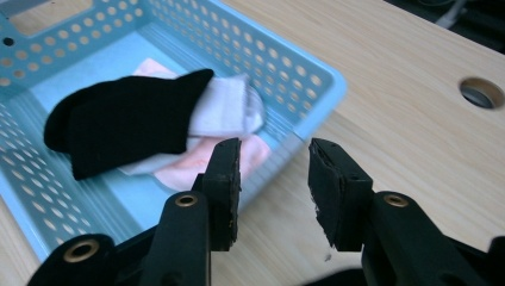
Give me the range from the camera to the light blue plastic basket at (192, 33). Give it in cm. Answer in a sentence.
From the viewpoint of this photo, the light blue plastic basket at (192, 33) is 29.6 cm away.

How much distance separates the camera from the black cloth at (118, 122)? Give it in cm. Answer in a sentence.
The z-distance from the camera to the black cloth at (118, 122) is 23.0 cm.

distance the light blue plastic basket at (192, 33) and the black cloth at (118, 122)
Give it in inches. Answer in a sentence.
The segment joining the light blue plastic basket at (192, 33) and the black cloth at (118, 122) has a length of 5.3 in.

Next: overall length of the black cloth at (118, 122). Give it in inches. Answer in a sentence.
The true length of the black cloth at (118, 122), not its pixel size, is 5.7 in.

